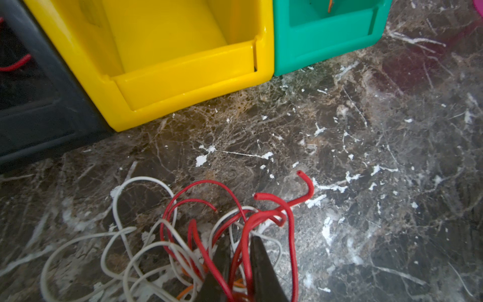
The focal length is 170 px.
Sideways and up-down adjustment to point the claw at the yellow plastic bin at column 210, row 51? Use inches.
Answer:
1 to the left, 4 up
